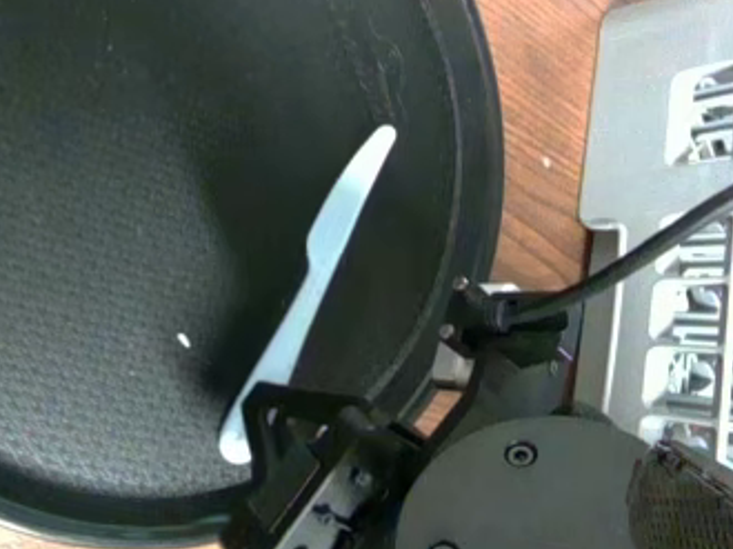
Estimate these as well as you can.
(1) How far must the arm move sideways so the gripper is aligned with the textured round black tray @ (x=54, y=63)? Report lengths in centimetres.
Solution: 9.7 cm to the left
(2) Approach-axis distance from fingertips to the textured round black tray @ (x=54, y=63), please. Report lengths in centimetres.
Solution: ~22.2 cm
